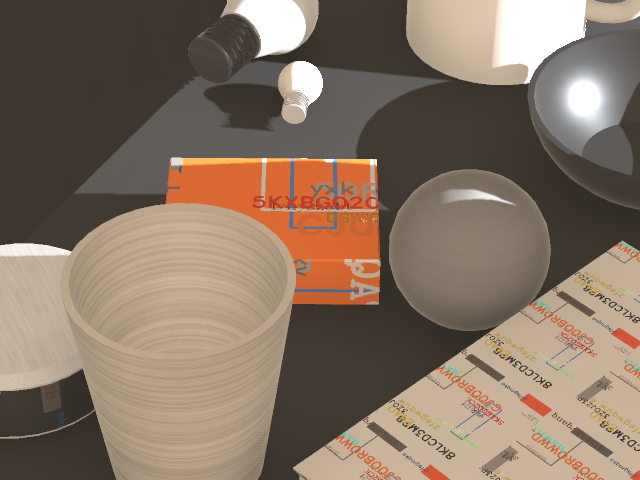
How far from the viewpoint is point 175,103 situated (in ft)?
2.929

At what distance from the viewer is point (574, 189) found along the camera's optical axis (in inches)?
33.25

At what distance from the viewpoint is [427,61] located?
36.17 inches

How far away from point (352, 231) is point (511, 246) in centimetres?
8.0

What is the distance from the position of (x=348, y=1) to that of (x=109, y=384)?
1.225 ft

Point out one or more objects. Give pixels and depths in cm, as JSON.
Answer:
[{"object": "bulb", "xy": [298, 89], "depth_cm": 87.4}, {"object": "cup", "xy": [181, 307], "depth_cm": 70.7}]

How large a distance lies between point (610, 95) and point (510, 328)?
191 millimetres

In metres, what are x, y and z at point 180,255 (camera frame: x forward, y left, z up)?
(0.694, 0.053, -0.006)

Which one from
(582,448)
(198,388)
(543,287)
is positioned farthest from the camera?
(543,287)

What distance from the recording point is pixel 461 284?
73.0cm

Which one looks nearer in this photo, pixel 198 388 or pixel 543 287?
pixel 198 388

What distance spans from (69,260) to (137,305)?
0.157 ft

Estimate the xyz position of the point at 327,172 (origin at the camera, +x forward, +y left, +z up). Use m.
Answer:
(0.811, -0.003, 0.030)

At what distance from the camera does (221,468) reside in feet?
2.216

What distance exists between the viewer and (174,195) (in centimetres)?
79.8

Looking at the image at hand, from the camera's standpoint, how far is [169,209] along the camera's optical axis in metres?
0.683

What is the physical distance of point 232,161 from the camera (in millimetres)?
817
